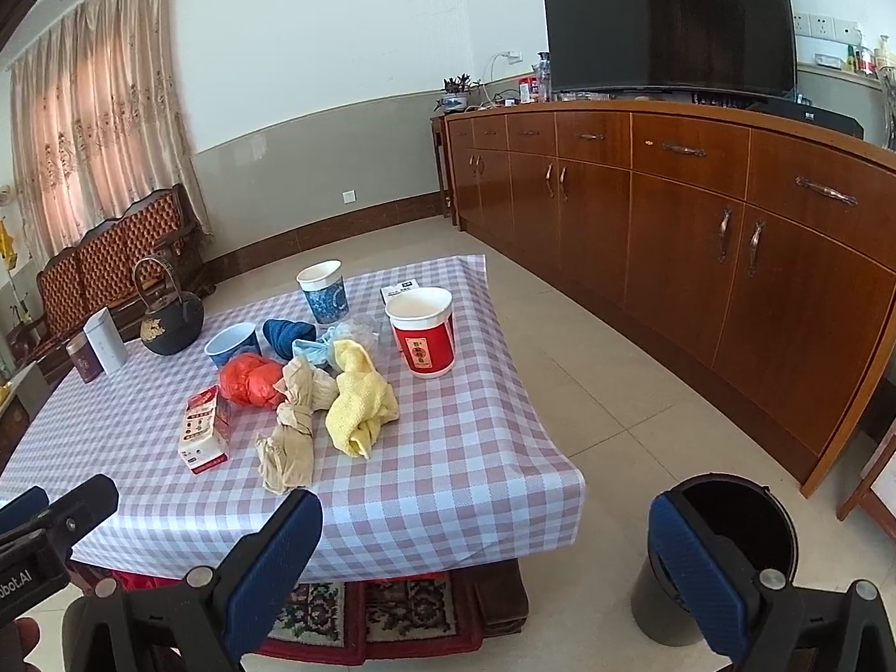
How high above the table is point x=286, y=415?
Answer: Its height is 3.9 cm.
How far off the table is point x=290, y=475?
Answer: Its height is 1.8 cm.
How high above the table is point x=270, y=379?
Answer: It's 3.8 cm up.
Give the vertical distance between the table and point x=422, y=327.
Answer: Its height is 6.6 cm.
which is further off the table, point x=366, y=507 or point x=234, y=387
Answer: Point x=234, y=387 is higher.
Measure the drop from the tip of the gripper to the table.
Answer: The drop is 14.1 cm.
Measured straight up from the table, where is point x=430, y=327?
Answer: It's 6.4 cm up.
